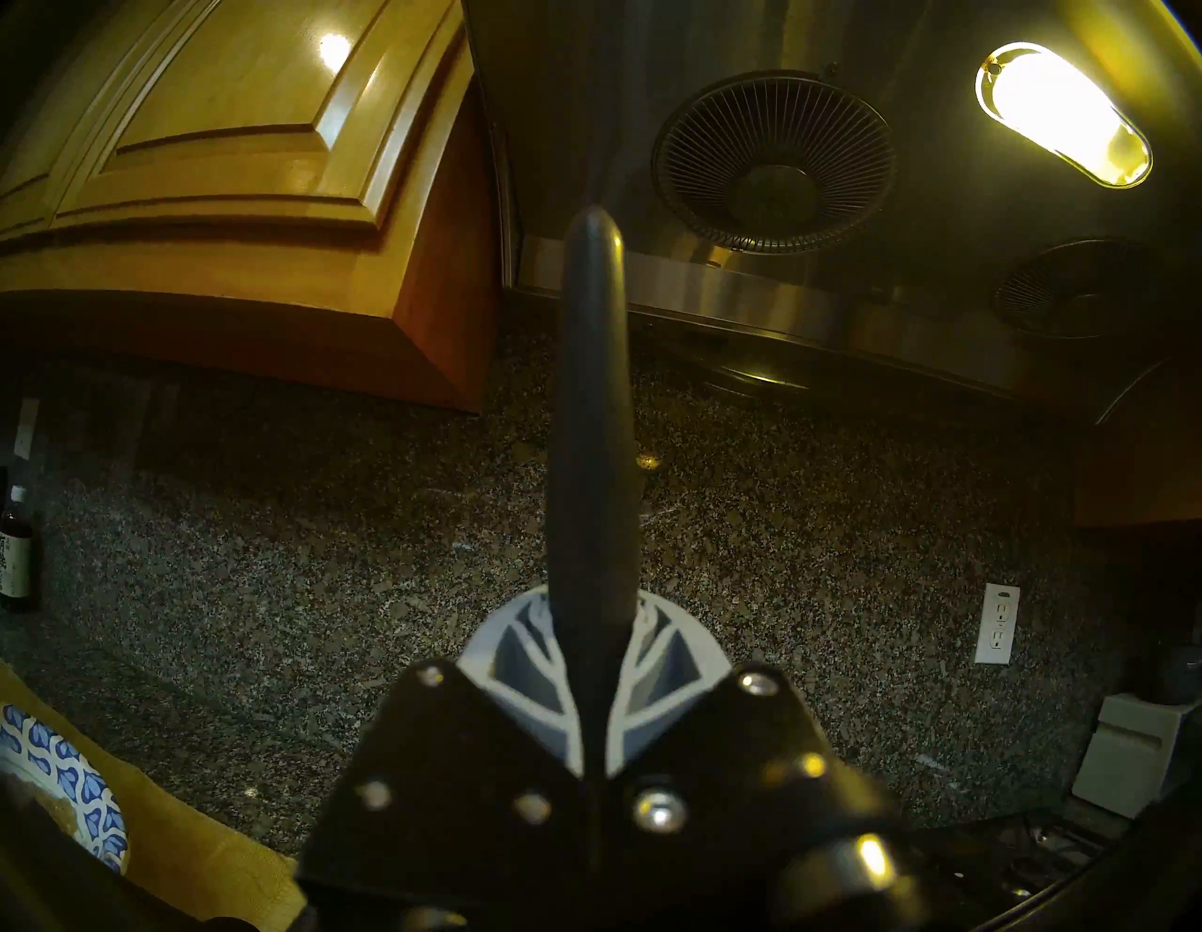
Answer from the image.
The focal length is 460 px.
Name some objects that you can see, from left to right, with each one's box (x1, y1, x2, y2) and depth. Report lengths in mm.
stainless steel range hood: [464, 0, 1202, 422]; 348 mm
white electrical outlet: [975, 583, 1020, 664]; 551 mm

